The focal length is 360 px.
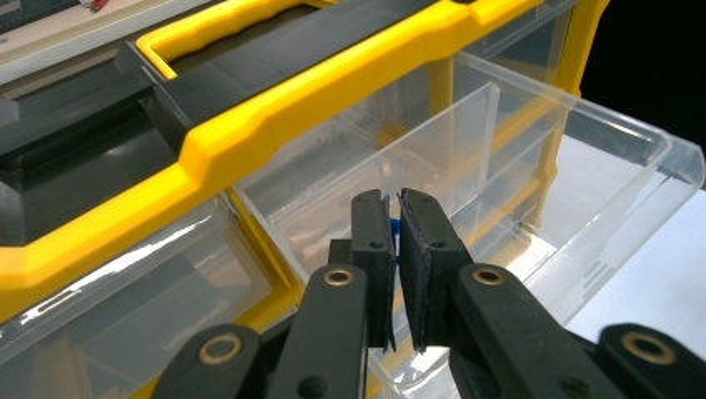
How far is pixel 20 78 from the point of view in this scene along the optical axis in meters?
0.94

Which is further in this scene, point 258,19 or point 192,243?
point 258,19

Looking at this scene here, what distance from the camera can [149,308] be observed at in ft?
0.47

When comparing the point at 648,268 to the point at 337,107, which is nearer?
the point at 337,107

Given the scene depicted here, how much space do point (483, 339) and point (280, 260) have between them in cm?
12.3

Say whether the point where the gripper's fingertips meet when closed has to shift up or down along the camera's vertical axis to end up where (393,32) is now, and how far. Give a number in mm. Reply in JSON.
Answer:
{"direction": "up", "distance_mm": 75}

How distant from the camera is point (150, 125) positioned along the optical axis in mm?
146

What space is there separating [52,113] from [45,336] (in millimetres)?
91

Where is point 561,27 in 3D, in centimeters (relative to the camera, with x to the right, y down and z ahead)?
(13.6, -11.1, 23.2)

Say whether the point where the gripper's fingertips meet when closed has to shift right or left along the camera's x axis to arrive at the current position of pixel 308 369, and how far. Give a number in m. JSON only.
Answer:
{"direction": "left", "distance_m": 0.017}

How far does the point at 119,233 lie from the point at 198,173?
0.03 m

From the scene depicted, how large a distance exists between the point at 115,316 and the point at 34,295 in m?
0.04

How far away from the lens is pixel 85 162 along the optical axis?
0.14 metres

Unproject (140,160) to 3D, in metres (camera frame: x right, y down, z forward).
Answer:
(-0.077, -0.014, 0.131)

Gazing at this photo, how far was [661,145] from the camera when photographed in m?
0.11

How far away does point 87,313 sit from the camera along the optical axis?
129 mm

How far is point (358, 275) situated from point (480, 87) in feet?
0.42

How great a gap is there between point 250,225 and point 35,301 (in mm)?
70

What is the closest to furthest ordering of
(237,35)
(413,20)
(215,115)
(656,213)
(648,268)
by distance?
(656,213)
(215,115)
(413,20)
(237,35)
(648,268)

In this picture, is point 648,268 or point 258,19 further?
point 648,268

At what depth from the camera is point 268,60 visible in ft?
0.49

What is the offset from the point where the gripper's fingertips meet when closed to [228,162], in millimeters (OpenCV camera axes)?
(-52, -19, 7)

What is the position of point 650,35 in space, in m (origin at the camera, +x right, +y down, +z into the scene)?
(0.739, -0.405, 0.888)

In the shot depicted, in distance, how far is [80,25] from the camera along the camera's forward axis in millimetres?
1009

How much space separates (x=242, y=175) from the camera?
125mm

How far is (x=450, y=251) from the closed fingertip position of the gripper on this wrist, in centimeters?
3.6

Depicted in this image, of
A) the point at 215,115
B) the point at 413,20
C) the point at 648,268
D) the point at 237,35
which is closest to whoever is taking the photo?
the point at 215,115
